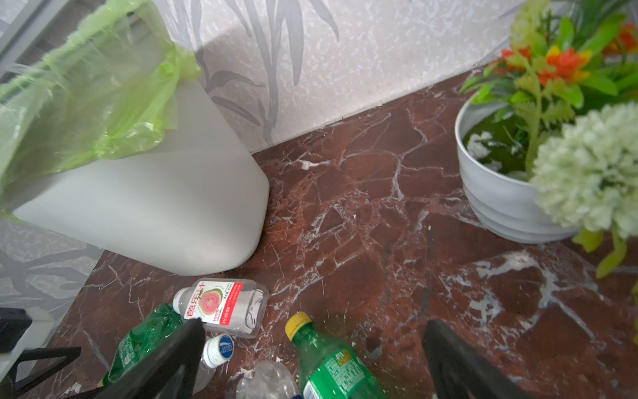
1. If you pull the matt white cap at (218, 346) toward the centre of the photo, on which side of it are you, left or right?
right
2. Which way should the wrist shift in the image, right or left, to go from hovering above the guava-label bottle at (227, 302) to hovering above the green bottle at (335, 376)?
right
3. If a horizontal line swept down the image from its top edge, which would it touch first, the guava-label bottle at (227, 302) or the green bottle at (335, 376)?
the guava-label bottle
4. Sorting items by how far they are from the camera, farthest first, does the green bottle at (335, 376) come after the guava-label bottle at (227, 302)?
yes
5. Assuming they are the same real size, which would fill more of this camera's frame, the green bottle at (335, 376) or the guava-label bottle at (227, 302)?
the green bottle
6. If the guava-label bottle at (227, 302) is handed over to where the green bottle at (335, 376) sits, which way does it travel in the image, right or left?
right
